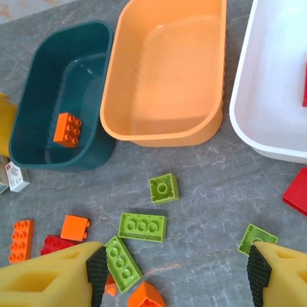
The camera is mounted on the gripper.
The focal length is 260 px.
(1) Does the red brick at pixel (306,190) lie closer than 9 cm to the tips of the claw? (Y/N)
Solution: N
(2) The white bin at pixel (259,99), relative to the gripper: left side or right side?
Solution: Right
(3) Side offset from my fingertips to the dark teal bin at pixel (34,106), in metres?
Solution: Left by 0.240 m
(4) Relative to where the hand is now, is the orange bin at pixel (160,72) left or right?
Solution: Left
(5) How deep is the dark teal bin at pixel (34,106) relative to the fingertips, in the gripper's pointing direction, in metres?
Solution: 0.358 m
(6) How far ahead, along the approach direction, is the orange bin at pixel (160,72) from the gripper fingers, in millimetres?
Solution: 357 mm
